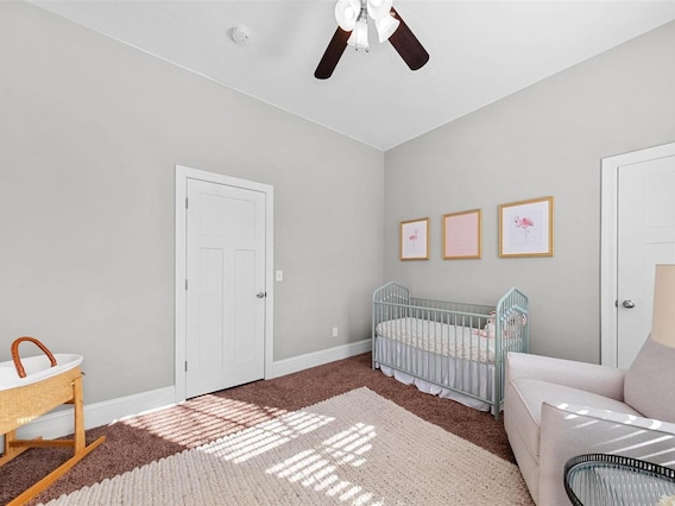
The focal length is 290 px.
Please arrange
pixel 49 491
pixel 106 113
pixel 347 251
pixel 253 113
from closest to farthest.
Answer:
1. pixel 49 491
2. pixel 106 113
3. pixel 253 113
4. pixel 347 251

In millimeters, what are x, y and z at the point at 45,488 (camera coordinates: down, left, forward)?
(1165, 1442, 1440)

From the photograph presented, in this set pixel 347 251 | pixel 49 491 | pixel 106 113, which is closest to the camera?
pixel 49 491

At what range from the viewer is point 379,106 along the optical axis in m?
2.98

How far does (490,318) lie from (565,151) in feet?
4.97

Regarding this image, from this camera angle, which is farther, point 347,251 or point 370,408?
point 347,251

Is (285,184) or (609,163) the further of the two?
(285,184)

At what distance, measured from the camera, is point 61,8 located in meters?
1.89

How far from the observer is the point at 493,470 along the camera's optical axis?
61.9 inches

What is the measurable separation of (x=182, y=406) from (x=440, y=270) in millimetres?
2801

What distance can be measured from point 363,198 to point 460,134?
1.32m

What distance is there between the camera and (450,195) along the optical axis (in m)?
3.24

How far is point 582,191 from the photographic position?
7.66 feet

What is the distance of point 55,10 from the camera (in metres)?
1.90

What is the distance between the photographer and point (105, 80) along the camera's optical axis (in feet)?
6.84

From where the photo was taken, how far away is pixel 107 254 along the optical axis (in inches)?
81.8

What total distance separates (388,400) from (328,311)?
4.08 feet

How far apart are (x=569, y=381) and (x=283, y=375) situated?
234cm

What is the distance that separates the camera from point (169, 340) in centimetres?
234

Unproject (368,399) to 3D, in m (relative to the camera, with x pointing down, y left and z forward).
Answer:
(1.22, -0.26, 2.44)

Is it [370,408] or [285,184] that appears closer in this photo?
[370,408]

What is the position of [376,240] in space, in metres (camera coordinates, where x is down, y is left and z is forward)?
(-0.17, -0.52, 3.96)

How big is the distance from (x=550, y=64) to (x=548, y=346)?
232 cm
